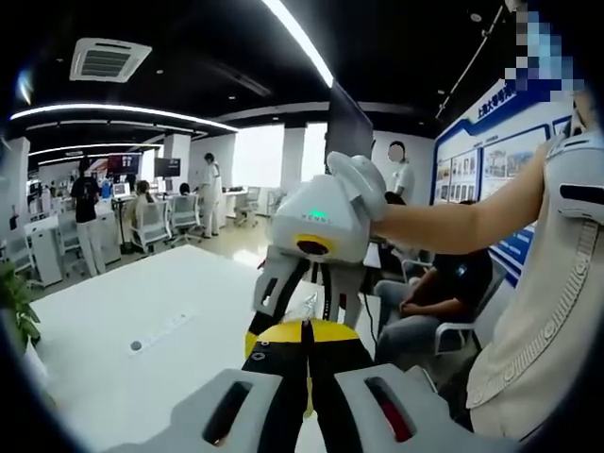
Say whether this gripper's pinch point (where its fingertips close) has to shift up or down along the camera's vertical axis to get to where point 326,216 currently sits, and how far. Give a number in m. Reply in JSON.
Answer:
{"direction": "up", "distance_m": 0.057}

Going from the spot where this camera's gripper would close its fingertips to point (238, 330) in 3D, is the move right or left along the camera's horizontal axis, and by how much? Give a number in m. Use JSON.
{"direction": "left", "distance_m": 0.210}

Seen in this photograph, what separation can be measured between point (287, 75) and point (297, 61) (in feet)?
1.722

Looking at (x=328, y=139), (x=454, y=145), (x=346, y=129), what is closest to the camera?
(x=328, y=139)

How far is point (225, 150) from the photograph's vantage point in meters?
5.581

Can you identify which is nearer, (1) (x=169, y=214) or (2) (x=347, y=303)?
(2) (x=347, y=303)

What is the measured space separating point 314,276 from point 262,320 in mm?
981

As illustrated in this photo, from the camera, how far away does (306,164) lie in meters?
5.111

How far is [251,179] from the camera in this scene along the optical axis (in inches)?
221.03

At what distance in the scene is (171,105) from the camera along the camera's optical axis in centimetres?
311.2

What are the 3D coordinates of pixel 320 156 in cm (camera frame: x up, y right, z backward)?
(182.5, 37.7, -497.0)

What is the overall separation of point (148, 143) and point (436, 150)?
8.895m

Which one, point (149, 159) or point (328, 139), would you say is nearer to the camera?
point (328, 139)

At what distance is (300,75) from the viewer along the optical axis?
8.795 feet

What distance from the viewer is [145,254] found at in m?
2.198

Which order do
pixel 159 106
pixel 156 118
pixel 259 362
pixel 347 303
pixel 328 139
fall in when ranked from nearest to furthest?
pixel 259 362
pixel 347 303
pixel 328 139
pixel 159 106
pixel 156 118

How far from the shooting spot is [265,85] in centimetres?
300.7

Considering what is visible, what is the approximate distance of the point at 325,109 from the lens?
369.3 centimetres

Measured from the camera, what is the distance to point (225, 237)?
381.8cm

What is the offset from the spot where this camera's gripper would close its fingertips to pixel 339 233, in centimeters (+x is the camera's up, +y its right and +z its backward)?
(4.6, 2.5, -0.7)

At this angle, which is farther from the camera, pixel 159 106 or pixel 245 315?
pixel 159 106

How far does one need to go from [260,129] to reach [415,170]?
443.8cm

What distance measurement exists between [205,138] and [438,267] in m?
7.093

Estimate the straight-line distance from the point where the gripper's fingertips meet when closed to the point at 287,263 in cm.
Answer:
6.1

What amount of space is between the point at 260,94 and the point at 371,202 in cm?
438.9

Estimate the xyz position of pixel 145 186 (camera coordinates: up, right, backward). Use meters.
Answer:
(0.535, -2.142, -1.998)

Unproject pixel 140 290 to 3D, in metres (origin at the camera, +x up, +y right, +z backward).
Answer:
(-0.272, -0.707, -0.600)
